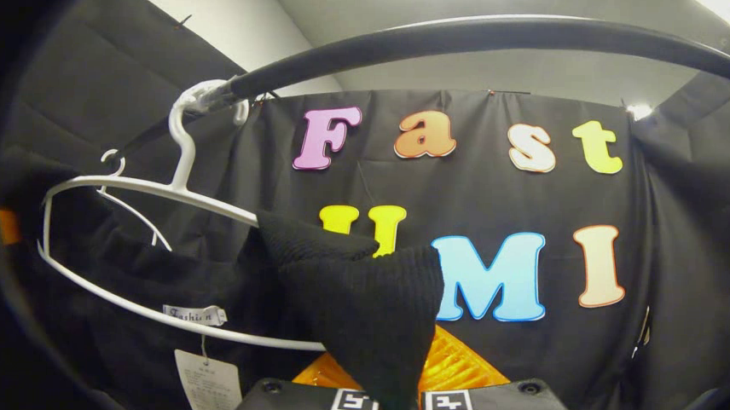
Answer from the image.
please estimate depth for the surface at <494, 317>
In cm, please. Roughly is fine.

Its depth is about 63 cm.

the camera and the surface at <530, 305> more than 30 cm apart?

Yes

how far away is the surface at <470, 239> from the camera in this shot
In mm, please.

Approximately 753 mm.

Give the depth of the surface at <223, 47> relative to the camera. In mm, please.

It's roughly 1504 mm from the lens.

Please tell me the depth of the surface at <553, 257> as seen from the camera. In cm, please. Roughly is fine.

It's about 63 cm away.

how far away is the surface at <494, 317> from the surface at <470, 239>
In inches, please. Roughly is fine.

I'd say 11 in.

